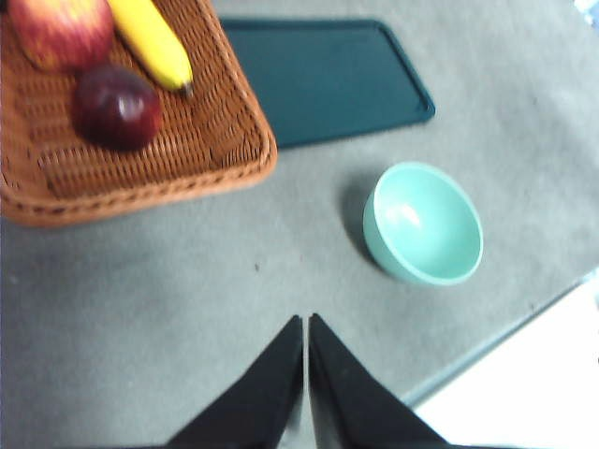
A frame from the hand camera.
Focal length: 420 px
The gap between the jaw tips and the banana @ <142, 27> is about 32.9 cm.
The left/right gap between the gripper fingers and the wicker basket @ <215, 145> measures 8.1 cm left.
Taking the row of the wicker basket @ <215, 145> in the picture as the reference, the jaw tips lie below it.
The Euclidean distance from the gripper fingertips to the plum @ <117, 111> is 24.5 cm.
